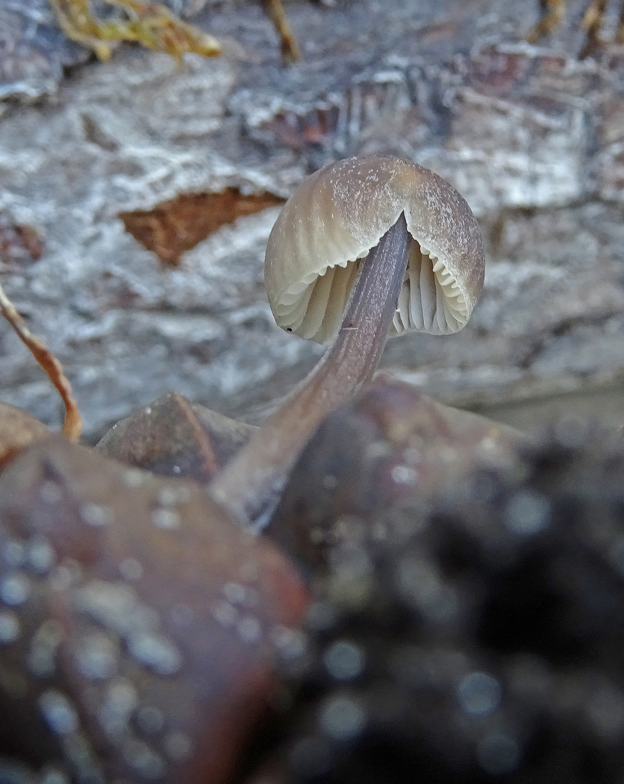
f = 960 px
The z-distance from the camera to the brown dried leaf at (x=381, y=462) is 2.2in.
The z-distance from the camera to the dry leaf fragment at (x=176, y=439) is 2.8in.
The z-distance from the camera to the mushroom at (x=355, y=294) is 3.2in.
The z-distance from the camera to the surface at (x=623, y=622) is 1.9in.
